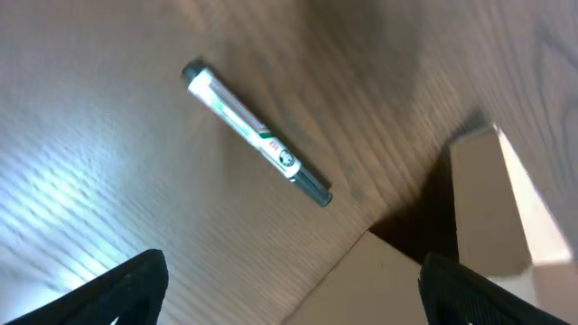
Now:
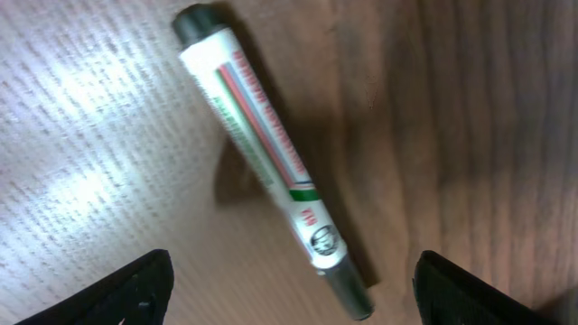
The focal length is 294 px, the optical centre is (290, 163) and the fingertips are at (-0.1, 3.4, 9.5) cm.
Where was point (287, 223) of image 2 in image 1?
[263, 157]
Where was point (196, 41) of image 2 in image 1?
[194, 77]
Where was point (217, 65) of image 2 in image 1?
[207, 84]
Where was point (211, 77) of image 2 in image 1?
[206, 90]
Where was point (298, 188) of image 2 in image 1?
[263, 131]
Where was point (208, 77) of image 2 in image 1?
[204, 91]
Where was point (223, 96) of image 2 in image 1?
[213, 97]
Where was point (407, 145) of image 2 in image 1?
[308, 99]
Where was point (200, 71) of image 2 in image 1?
[199, 90]
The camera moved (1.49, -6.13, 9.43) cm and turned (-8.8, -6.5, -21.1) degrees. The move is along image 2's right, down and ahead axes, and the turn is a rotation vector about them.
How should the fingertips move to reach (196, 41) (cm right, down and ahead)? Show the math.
In image 1: (194, 77)
Lens distortion: small
Corrected for the turn = (194, 77) rotated by (8.8, 6.5, 21.1) degrees = (271, 4)
Disparity in x = 271 − 196 = 75 px
Pixels from centre = 271 − 290 = -19 px
Depth = (focal length × move right − pixels from centre × move ahead) ÷ disparity = (294 × 1.49 − (-19) × 9.43) ÷ 75 = (438.06 − (-179.17)) ÷ 75 = 617.23 ÷ 75 = 8.2 cm
Right of the camera = (x − centre x) × depth ÷ focal length = (196 − 290) × 8.2 ÷ 294 = -2.6 cm
Down from the camera = (y − centre y) × depth ÷ focal length = (41 − 163) × 8.2 ÷ 294 = -3.4 cm
Offset = (right, down, depth) − fingertips = (-2.6, -3.4, 8.2) − (-0.1, 3.4, 9.5) = (-2.5, -6.8, -1.3) cm
Between the fingers? no
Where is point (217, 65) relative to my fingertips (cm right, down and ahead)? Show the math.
In image 1: (207, 84)
Lens distortion: small
Corrected for the turn = (207, 84) rotated by (8.8, 6.5, 21.1) degrees = (281, 16)
Disparity in x = 281 − 217 = 64 px
Pixels from centre = 281 − 290 = -9 px
Depth = (focal length × move right − pixels from centre × move ahead) ÷ disparity = (294 × 1.49 − (-9) × 9.43) ÷ 64 = (438.06 − (-84.87)) ÷ 64 = 522.93 ÷ 64 = 8.2 cm
Right of the camera = (x − centre x) × depth ÷ focal length = (217 − 290) × 8.2 ÷ 294 = -2.0 cm
Down from the camera = (y − centre y) × depth ÷ focal length = (65 − 163) × 8.2 ÷ 294 = -2.7 cm
Offset = (right, down, depth) − fingertips = (-2.0, -2.7, 8.2) − (-0.1, 3.4, 9.5) = (-1.9, -6.1, -1.3) cm
Between the fingers? no
